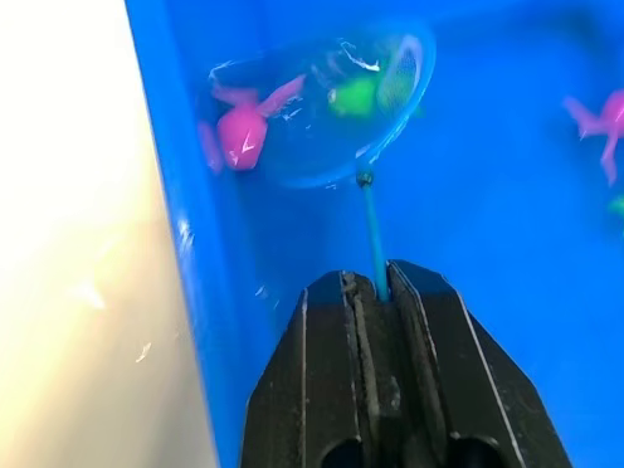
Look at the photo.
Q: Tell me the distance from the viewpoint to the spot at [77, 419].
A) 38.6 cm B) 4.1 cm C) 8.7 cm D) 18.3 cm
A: D)
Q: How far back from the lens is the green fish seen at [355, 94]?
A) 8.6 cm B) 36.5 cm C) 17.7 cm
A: C)
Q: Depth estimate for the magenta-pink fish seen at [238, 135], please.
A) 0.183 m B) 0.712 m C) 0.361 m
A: A)
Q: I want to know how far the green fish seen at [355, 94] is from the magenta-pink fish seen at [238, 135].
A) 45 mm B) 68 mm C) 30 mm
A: A)
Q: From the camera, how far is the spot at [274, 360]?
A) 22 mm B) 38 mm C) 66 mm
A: C)
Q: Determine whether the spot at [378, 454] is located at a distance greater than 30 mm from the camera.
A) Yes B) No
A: A)
